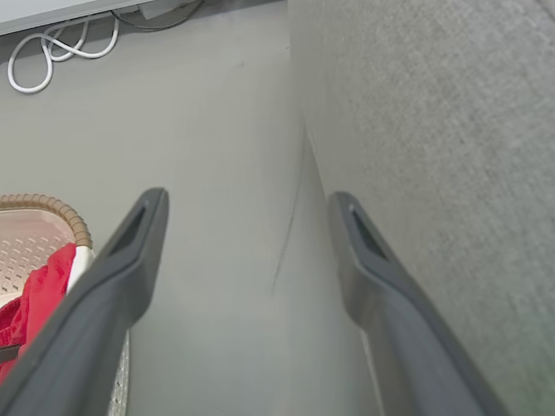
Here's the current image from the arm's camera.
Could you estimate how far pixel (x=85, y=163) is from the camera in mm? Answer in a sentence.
The camera is 527 mm from pixel (x=85, y=163).
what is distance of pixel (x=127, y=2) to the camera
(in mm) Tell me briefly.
Somewhere near 606 mm.
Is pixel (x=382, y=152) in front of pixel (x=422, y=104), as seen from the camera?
No.
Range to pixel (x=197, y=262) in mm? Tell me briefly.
442 mm.
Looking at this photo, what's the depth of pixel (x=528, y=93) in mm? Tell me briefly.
107 mm, roughly.
